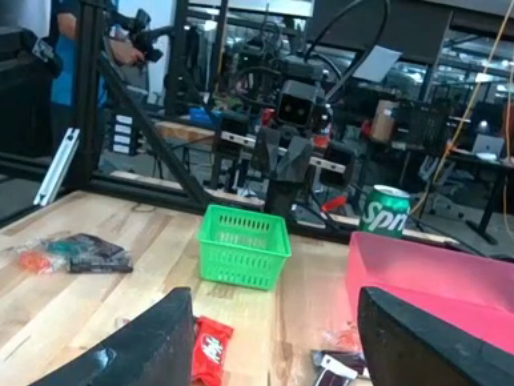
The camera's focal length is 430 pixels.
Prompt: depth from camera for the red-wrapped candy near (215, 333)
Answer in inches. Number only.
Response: 16.1

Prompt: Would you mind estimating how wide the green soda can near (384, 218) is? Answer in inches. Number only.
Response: 2.4

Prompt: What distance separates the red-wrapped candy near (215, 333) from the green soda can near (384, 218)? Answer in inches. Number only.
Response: 13.3

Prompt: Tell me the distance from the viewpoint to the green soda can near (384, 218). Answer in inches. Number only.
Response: 24.7

